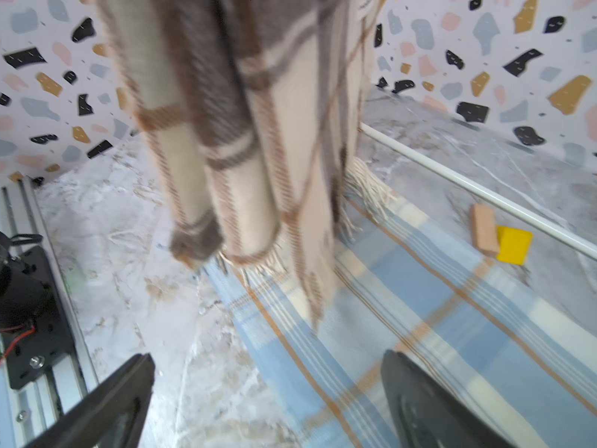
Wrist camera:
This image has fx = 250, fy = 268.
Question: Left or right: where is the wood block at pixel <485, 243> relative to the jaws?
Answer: Right, judging by the image.

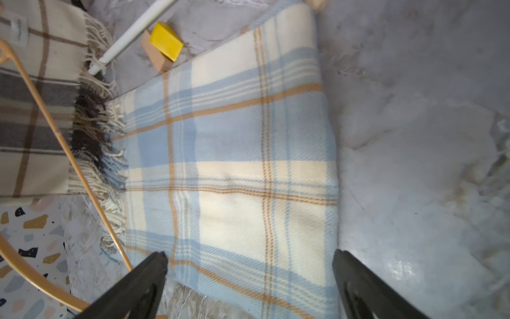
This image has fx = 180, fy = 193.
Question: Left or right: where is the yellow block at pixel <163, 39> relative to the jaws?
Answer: Left, judging by the image.

